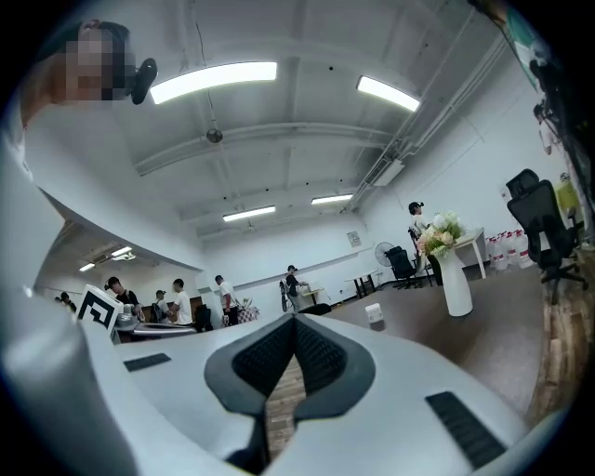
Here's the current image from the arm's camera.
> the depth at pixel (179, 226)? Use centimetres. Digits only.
272.7
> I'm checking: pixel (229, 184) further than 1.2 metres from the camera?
yes
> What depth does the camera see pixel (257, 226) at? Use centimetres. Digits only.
402.4
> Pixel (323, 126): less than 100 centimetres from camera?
no
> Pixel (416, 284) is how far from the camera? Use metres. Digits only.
2.583
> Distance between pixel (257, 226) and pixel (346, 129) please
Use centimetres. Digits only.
328.9
